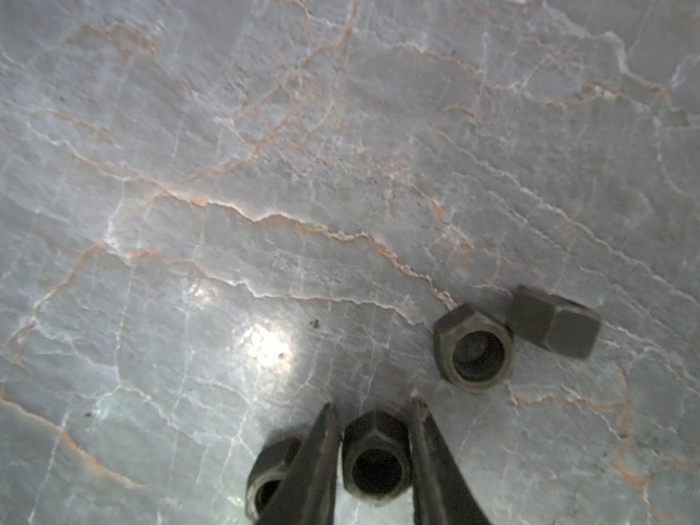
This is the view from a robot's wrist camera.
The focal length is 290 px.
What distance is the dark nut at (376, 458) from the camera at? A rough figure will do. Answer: 9 centimeters
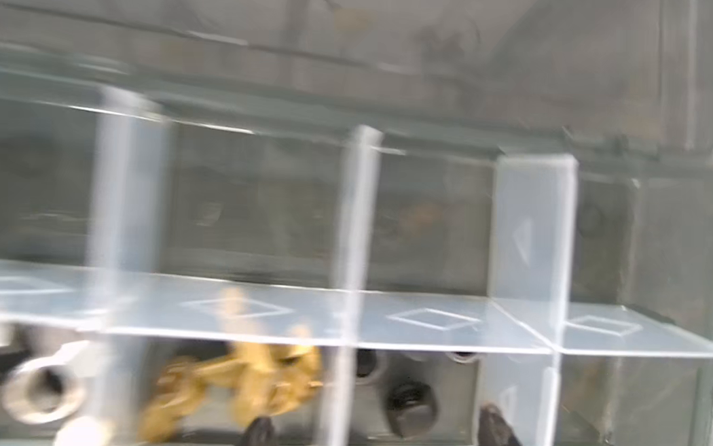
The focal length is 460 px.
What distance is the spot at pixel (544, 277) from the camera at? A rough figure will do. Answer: 17 centimeters
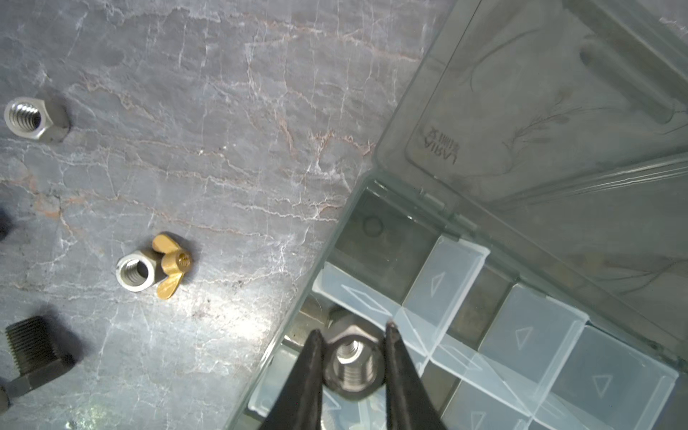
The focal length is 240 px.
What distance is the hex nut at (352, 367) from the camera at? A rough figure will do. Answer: 9 centimeters
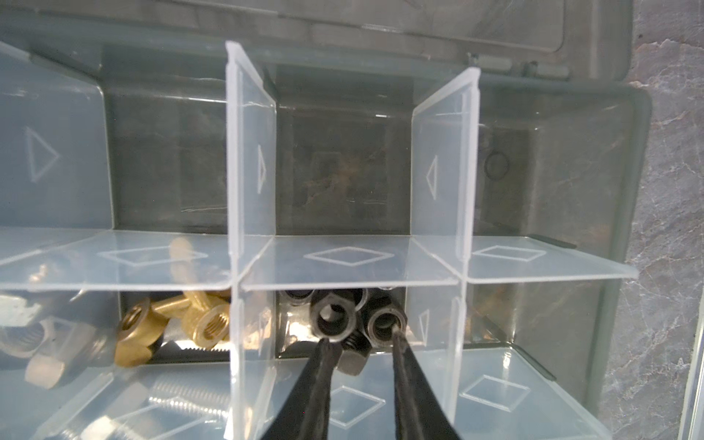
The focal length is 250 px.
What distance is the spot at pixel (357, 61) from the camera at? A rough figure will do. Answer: 8 centimeters
